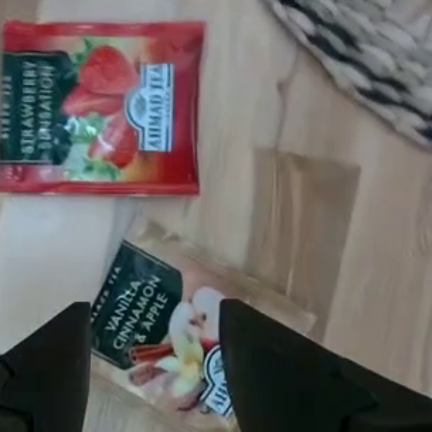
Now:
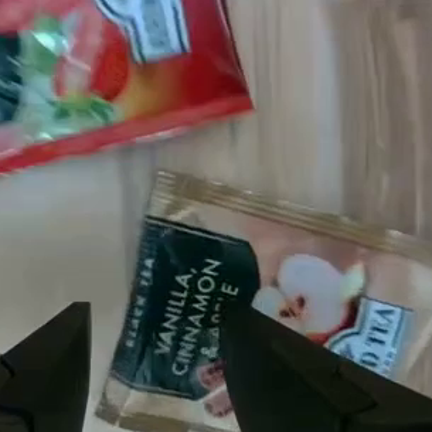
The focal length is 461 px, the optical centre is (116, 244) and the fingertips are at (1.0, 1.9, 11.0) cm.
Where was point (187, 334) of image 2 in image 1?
[128, 321]
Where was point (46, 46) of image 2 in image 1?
[90, 129]
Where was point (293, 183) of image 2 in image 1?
[217, 244]
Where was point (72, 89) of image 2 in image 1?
[99, 156]
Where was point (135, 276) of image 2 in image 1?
[106, 277]
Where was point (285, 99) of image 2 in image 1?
[221, 195]
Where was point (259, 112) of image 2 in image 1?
[204, 198]
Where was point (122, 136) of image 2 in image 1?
[120, 191]
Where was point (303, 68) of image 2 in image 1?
[234, 180]
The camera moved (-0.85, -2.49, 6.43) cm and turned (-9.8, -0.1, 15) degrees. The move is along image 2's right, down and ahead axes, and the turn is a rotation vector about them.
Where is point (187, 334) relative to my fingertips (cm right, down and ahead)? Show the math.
Same point in image 1: (128, 321)
Lens distortion: small
With the camera's turn undone = (128, 321) rotated by (9.8, 0.1, -15) degrees = (138, 237)
Disparity in y = 237 − 334 = -97 px
Pixels from centre = 237 − 244 = -7 px
Depth = (focal length × move down − pixels from centre × move ahead) ÷ disparity = (461 × (-2.49) − (-7) × 6.43) ÷ (-97) = (-1147.89 − (-45.01)) ÷ (-97) = -1102.88 ÷ (-97) = 11.4 cm
Right of the camera = (x − centre x) × depth ÷ focal length = (187 − 116) × 11.4 ÷ 461 = 1.8 cm
Down from the camera = (y − centre y) × depth ÷ focal length = (334 − 244) × 11.4 ÷ 461 = 2.2 cm
Offset = (right, down, depth) − fingertips = (1.8, 2.2, 11.4) − (1.0, 1.9, 11.0) = (0.8, 0.3, 0.4) cm
Between the fingers? yes
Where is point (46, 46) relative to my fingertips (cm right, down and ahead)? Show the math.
Same point in image 1: (90, 129)
Lens distortion: small
With the camera's turn undone = (90, 129) rotated by (9.8, 0.1, -15) degrees = (48, 53)
Disparity in y = 53 − 46 = 7 px, too small to triangulate
Depth ≈ 10.2 cm
Right of the camera = (x − centre x) × depth ÷ focal length = (46 − 116) × 10.2 ÷ 461 = -1.5 cm
Down from the camera = (y − centre y) × depth ÷ focal length = (46 − 244) × 10.2 ÷ 461 = -4.4 cm
Offset = (right, down, depth) − fingertips = (-1.5, -4.4, 10.2) − (1.0, 1.9, 11.0) = (-2.5, -6.3, -0.8) cm
Between the fingers? no
